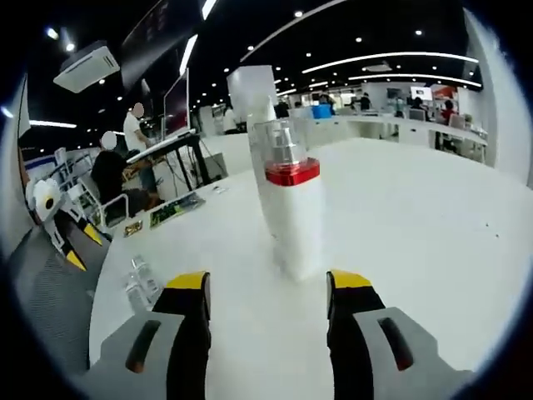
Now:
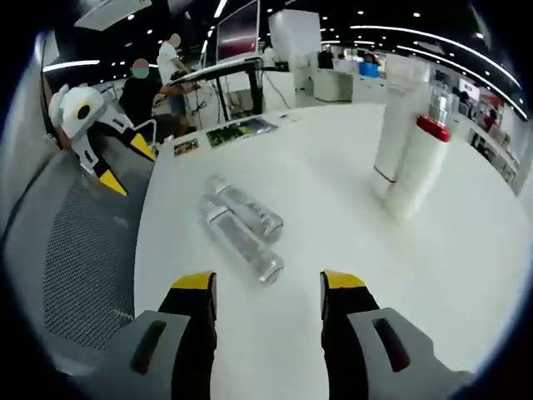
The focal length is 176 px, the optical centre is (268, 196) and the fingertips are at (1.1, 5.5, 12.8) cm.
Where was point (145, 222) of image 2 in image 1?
[99, 293]
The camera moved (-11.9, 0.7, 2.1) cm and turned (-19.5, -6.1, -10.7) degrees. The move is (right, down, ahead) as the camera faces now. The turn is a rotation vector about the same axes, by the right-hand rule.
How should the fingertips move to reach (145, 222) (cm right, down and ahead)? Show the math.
Same point in image 1: (99, 293)
Lens distortion: too large to triangulate
Estimated depth: about 21.3 cm
Right of the camera: about -18.2 cm
Down from the camera: about 3.7 cm
Offset = (right, down, depth) - fingertips = (-18.2, 3.7, 21.3) - (1.1, 5.5, 12.8) = (-19.3, -1.8, 8.5) cm
Would the fingertips close on that exact spot? no
